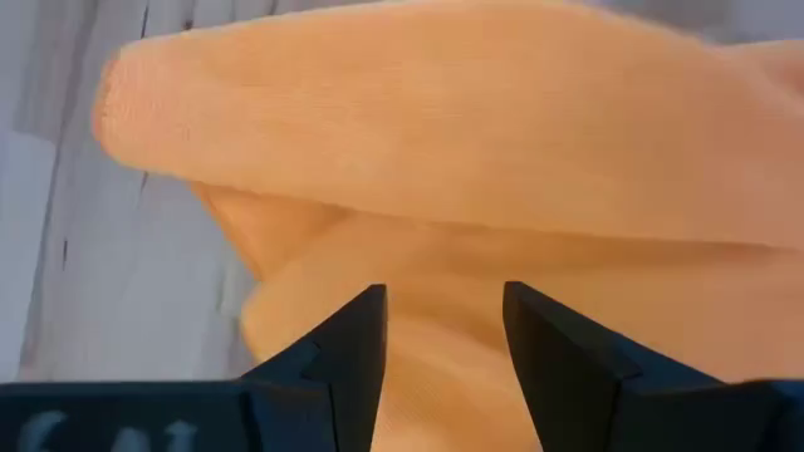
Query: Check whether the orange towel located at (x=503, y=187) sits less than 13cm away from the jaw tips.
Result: yes
